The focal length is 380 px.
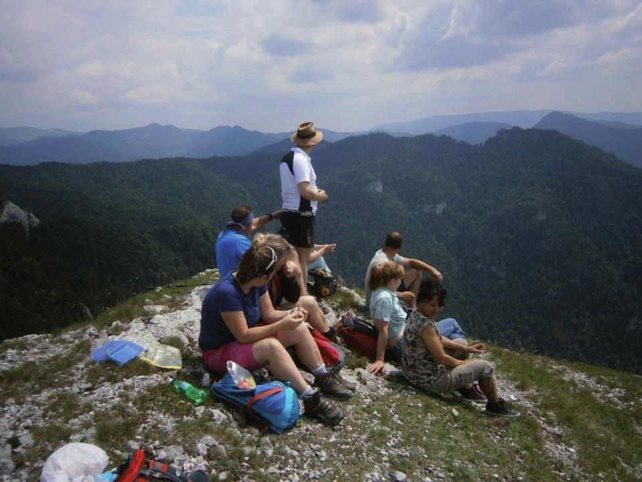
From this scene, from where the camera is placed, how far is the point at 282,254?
511 cm

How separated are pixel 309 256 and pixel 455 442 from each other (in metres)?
4.12

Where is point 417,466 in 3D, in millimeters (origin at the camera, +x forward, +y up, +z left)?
(4387, -2611, -1122)

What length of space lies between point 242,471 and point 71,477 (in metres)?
1.42

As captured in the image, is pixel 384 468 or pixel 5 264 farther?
pixel 5 264

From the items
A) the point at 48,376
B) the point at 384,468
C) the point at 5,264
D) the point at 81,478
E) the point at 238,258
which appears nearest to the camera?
the point at 81,478

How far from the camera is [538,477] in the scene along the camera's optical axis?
4.89 metres

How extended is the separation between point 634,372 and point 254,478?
1563 centimetres

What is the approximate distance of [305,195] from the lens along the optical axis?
6.93 metres

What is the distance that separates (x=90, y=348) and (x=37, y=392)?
4.26ft

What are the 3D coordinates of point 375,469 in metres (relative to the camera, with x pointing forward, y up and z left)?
(4.11, -2.48, -0.59)

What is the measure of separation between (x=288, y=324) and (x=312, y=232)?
2.86m

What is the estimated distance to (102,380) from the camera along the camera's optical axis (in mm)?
4914

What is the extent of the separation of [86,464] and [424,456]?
359 centimetres

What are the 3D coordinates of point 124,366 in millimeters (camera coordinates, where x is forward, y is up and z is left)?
(5195, -1718, 2693)

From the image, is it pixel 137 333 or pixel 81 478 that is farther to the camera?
pixel 137 333

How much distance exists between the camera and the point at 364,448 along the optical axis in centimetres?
441

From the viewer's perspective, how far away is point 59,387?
4750mm

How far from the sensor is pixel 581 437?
6469 mm

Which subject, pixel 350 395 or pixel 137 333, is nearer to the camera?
pixel 350 395

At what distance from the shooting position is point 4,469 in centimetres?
320

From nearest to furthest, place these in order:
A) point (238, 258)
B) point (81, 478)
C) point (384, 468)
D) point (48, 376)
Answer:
point (81, 478)
point (384, 468)
point (48, 376)
point (238, 258)

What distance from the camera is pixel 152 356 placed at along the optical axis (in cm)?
544
